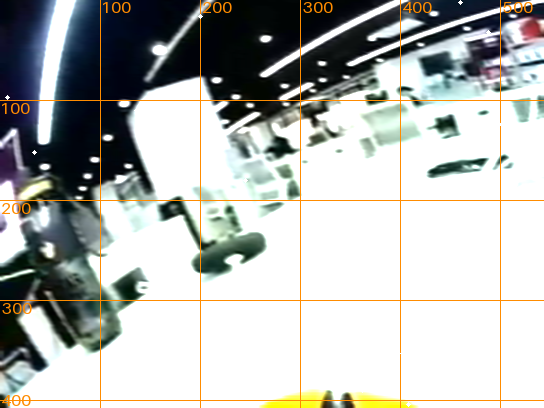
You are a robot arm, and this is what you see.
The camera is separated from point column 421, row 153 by 68.9 centimeters.
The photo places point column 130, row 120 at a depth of 484.3 centimeters.
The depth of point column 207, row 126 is 475.5 centimeters.
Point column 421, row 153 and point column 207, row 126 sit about 438.7 centimeters from each other.
